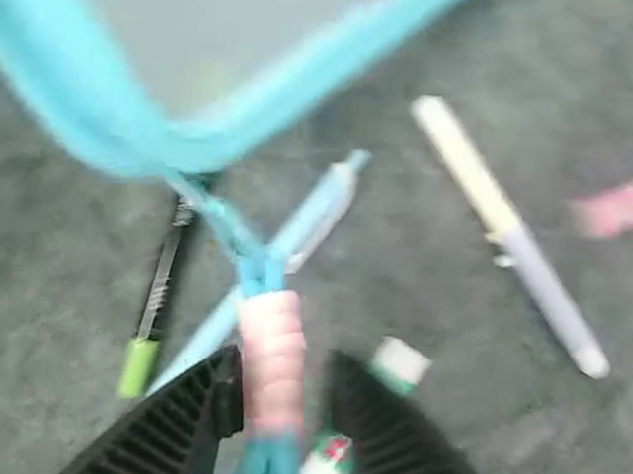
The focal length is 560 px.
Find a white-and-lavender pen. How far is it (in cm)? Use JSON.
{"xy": [506, 229], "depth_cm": 23.6}
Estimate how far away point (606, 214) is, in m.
0.24
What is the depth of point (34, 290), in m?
0.23
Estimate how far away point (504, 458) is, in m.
0.26
